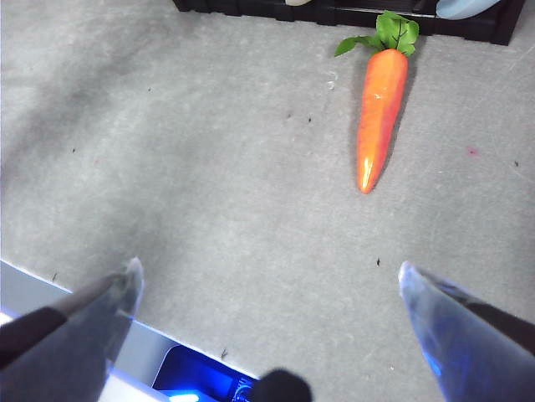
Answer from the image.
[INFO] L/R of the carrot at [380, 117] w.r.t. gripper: Right.
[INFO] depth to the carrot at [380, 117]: 0.348 metres.
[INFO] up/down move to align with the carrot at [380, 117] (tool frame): 0.017 metres up.
